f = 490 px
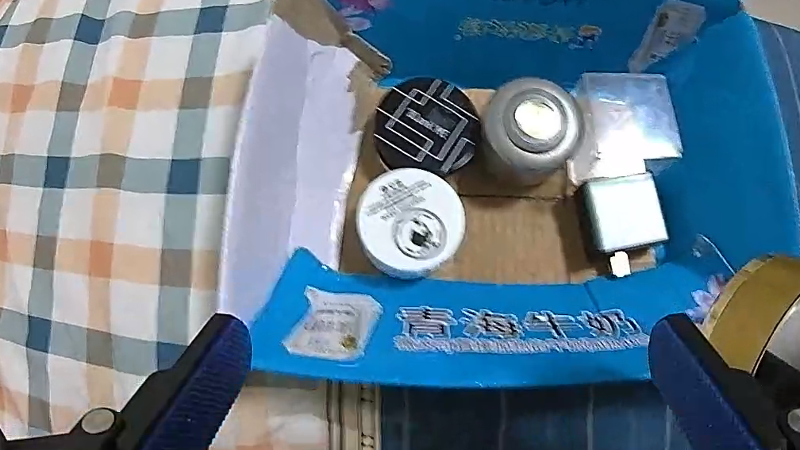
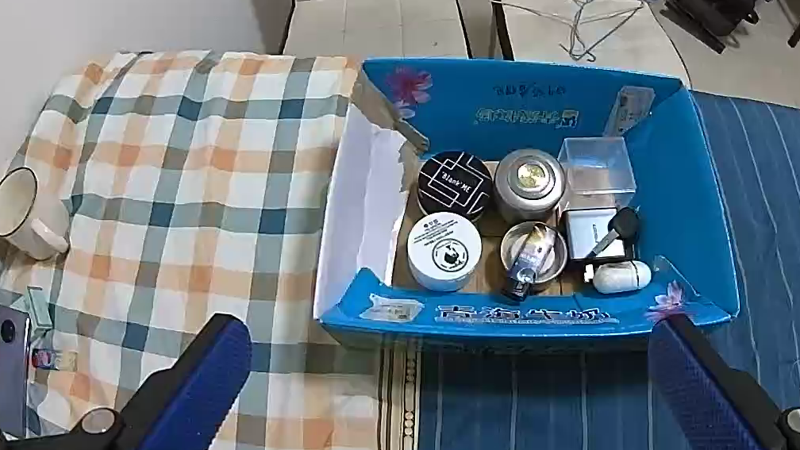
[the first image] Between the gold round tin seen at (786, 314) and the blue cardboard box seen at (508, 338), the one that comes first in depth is the gold round tin.
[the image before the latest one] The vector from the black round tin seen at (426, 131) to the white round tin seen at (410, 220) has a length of 2.7 inches.
